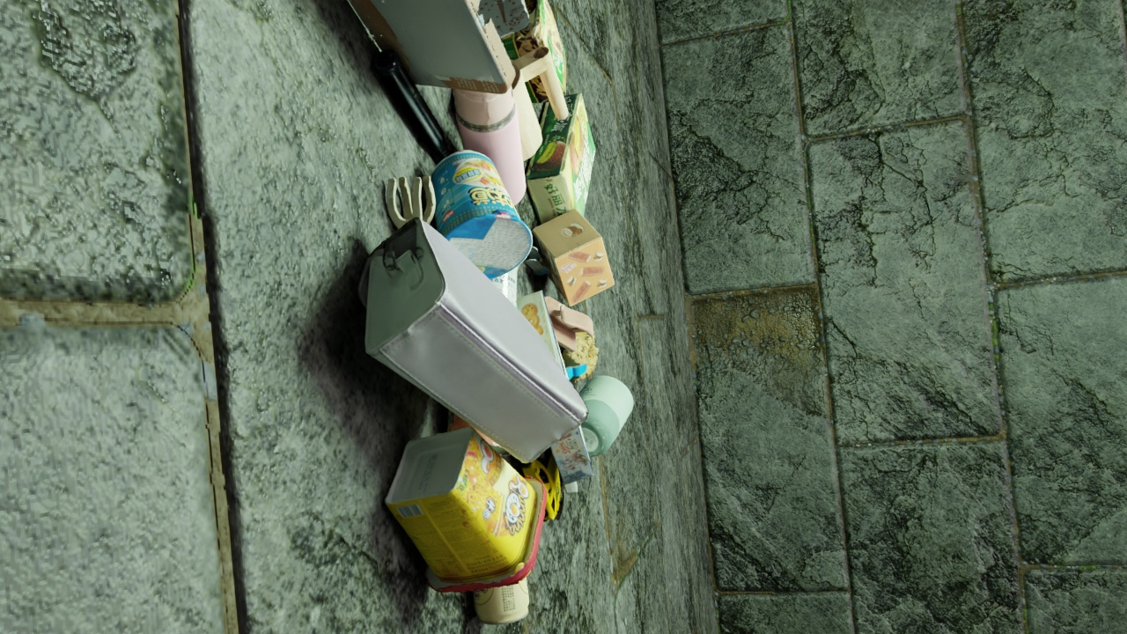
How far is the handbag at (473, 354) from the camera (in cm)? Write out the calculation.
Edge pixels: (368, 258), (563, 437)
Actual size across the view ≈ 23.6 cm
Apparent size = √((563 - 368)² + (437 - 258)²) = 265 px
Focal length ≈ 810 px
Depth = focal length × actual size / apparent size = 810 × 23.6 / 265 = 72.1 cm
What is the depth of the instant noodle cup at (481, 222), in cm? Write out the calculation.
Edge pixels: (445, 157), (509, 272)
Actual size across the view ≈ 13.5 cm
Apparent size = √((509 - 445)² + (272 - 157)²) = 132 px
Depth = focal length × actual size / apparent size = 810 × 13.5 / 132 = 82.8 cm
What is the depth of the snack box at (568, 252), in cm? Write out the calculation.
Edge pixels: (556, 216), (595, 294)
Actual size across the view ≈ 12.9 cm
Apparent size = √((595 - 556)² + (294 - 216)²) = 87 px
Depth = focal length × actual size / apparent size = 810 × 12.9 / 87 = 120.1 cm
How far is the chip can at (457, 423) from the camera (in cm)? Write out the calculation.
Edge pixels: (514, 268), (496, 449)
Actual size across the view ≈ 19.4 cm
Apparent size = √((514 - 496)² + (449 - 268)²) = 182 px
Depth = focal length × actual size / apparent size = 810 × 19.4 / 182 = 86.3 cm
